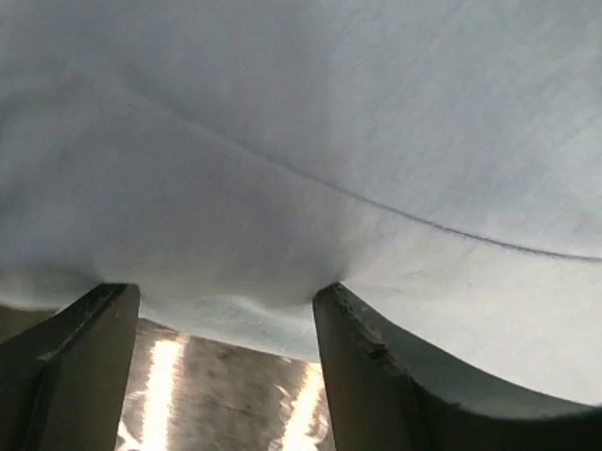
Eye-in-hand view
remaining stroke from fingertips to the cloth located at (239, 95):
1.8cm
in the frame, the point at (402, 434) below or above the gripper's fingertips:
below
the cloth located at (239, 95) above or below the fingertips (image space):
above
